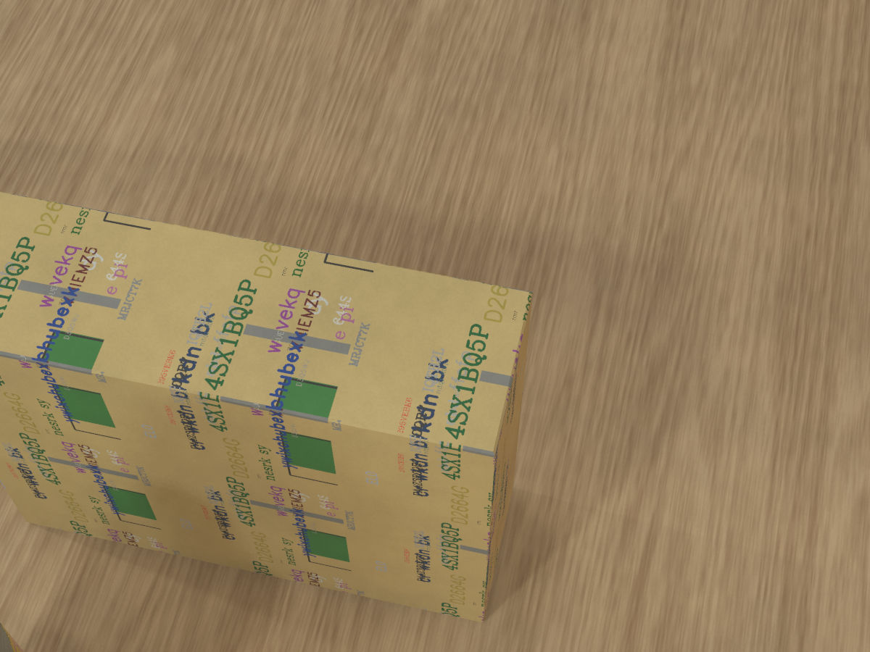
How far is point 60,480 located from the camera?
53.3cm

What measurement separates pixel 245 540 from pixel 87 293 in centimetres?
13.3

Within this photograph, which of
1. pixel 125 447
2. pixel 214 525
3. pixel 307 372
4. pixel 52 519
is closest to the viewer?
pixel 307 372

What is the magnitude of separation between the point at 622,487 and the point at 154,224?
23.9cm

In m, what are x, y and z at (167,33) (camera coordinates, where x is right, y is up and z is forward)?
(-0.145, 0.159, 0.735)

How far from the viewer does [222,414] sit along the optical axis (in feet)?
1.468

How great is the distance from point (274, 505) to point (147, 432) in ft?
0.192

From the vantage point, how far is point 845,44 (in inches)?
28.67

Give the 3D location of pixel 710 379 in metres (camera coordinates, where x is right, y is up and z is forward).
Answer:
(0.126, -0.024, 0.620)

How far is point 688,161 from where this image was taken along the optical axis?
2.254ft

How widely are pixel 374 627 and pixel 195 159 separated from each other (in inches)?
10.43

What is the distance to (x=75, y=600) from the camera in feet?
1.856

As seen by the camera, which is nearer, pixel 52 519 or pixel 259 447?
pixel 259 447

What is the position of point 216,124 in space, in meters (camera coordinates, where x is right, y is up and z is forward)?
(-0.113, 0.104, 0.701)

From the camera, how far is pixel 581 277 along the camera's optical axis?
65.0cm

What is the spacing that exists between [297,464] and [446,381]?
0.214 feet

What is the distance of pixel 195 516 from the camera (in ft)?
1.744

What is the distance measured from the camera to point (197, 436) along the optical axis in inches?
18.40

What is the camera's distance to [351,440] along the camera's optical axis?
0.442 meters

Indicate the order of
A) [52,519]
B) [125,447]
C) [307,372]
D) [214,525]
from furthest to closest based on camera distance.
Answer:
[52,519], [214,525], [125,447], [307,372]

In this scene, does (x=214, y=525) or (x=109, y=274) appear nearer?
(x=109, y=274)

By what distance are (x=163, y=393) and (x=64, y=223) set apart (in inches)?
3.04
